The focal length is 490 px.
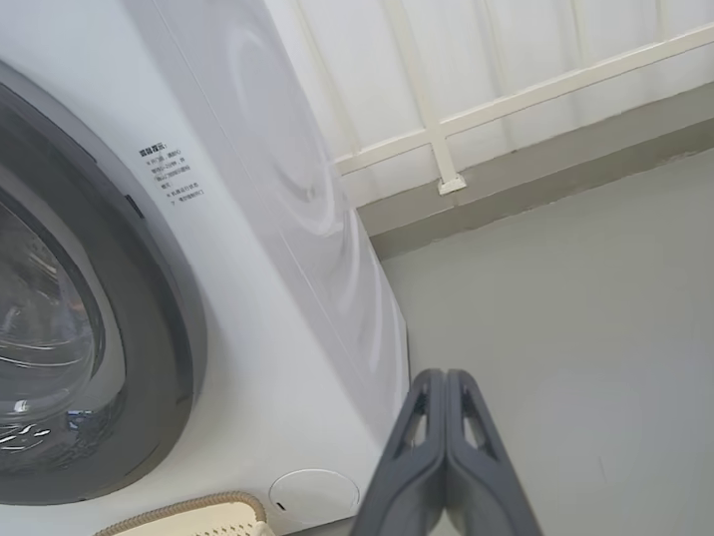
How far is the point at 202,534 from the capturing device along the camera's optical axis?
597 millimetres

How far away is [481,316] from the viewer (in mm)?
904

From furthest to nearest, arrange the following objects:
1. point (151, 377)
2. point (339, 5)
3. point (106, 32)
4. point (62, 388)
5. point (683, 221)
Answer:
1. point (339, 5)
2. point (683, 221)
3. point (62, 388)
4. point (151, 377)
5. point (106, 32)

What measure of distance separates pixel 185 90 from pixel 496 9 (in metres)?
0.99

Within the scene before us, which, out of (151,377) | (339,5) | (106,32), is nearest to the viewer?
(106,32)

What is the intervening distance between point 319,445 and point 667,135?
1102 millimetres

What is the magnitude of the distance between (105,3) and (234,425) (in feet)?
1.28

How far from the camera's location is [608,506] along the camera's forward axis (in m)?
0.48

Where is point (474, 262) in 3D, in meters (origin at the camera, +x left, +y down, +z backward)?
(-0.270, -0.013, -1.093)

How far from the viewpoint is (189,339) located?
0.44 meters

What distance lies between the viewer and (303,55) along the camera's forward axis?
1.20 meters

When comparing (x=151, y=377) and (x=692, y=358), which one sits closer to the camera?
(x=151, y=377)

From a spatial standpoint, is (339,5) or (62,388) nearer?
(62,388)

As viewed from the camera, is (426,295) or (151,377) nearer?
(151,377)

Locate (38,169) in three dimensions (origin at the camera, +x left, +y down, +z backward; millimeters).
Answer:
(223, -69, -378)

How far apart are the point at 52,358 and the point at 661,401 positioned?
27.91 inches

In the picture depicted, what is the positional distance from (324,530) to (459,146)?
3.396ft

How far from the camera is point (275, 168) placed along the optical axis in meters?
0.53

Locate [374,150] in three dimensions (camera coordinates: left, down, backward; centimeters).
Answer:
(-4.8, -28.7, -122.8)

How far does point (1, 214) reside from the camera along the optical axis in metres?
0.43

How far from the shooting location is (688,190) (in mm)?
969

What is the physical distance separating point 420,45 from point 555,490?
1036mm

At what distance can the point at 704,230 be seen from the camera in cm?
83.3
